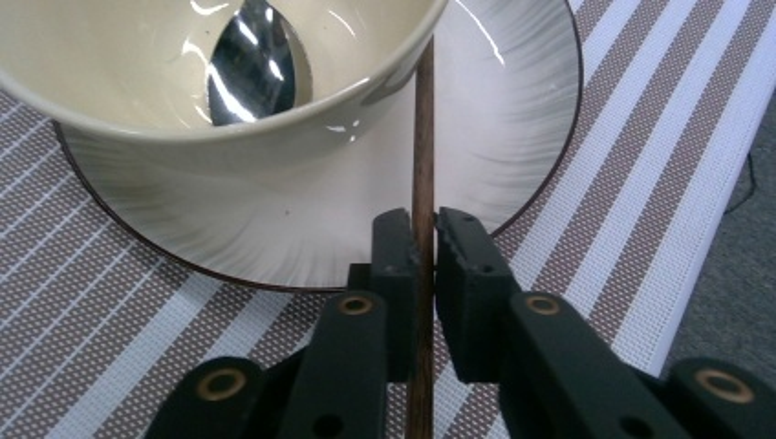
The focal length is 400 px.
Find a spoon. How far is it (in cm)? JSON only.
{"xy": [251, 59], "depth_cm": 12.3}
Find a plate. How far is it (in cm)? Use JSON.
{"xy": [511, 117], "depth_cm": 15.2}
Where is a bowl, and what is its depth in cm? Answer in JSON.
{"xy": [183, 145], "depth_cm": 7.9}
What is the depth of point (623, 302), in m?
0.147
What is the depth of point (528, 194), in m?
0.125
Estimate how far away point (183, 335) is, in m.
0.134
